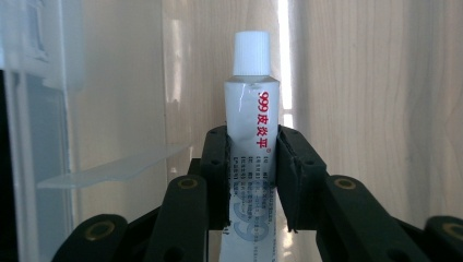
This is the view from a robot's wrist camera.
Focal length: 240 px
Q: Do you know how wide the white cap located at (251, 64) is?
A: 0.013 metres
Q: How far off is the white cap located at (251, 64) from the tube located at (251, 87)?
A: 0.010 metres
